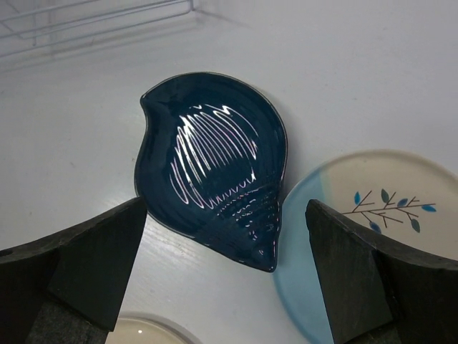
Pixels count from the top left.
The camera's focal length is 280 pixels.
On which side should I place a label so it sits over the rack at (33, 24), right or left?

left

Assuming x increases rightward, does the rack at (33, 24) have a smaller x-coordinate than the image's centre pixel?

yes

